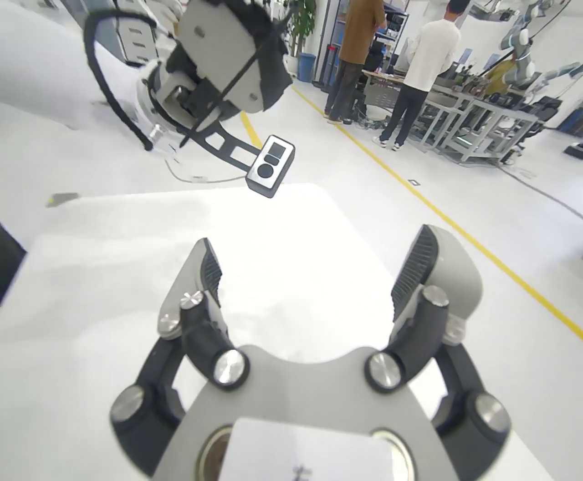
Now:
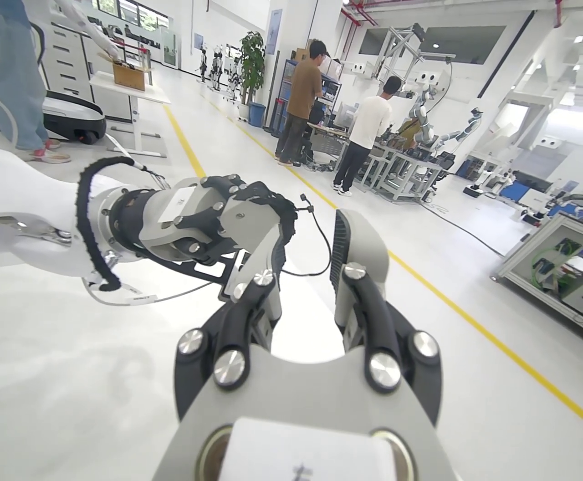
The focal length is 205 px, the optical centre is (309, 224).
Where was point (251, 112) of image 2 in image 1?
[300, 65]
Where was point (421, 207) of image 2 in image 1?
[499, 171]
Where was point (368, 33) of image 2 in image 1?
out of view
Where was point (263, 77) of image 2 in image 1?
[315, 20]
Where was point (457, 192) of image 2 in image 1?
[555, 152]
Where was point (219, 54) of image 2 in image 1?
[268, 1]
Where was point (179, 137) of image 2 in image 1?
hidden
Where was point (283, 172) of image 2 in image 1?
[332, 131]
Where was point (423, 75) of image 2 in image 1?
out of view
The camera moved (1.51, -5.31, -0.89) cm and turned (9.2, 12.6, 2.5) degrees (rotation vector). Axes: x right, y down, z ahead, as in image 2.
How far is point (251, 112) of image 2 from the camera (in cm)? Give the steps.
Same point in image 1: (300, 65)
Lens distortion: small
Without the rotation = (300, 65) rotated by (-9.2, -12.6, -2.5) degrees = (251, 109)
Parallax in y = 109 − 112 = -3 px, too small to triangulate
Depth by eye ≈ 485.5 cm
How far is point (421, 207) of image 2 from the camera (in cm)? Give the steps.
Same point in image 1: (499, 171)
Lens distortion: small
Without the rotation = (499, 171) rotated by (-9.2, -12.6, -2.5) degrees = (423, 204)
Parallax in y = 204 − 207 = -3 px, too small to triangulate
Depth by eye ≈ 391.5 cm
